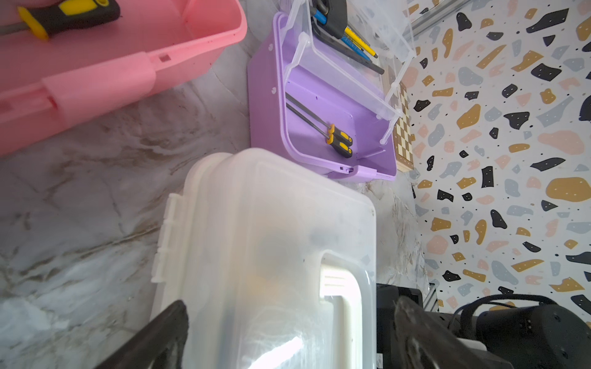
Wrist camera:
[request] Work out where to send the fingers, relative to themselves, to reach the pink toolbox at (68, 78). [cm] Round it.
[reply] left 10 centimeters, up 9 centimeters and forward 5 centimeters
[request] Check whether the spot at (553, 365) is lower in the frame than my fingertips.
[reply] yes
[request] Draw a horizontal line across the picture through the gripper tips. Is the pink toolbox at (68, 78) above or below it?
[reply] above
